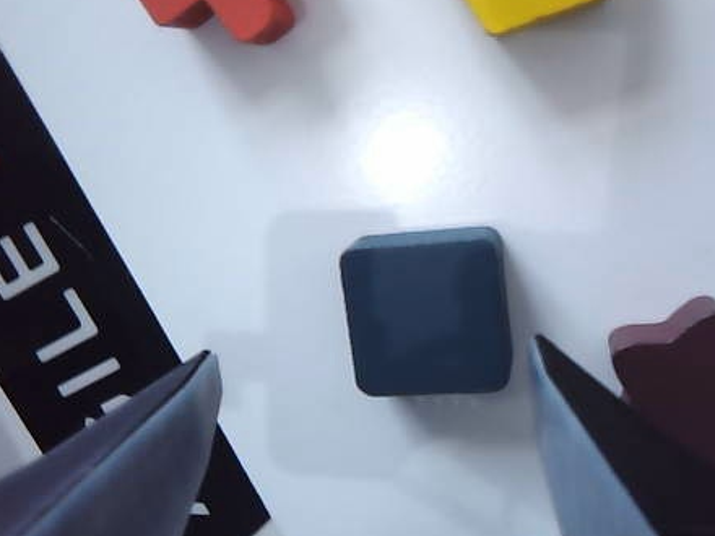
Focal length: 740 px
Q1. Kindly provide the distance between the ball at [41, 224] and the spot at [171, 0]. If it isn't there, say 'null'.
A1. null

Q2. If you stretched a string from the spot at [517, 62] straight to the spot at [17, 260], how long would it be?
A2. 17.3 cm

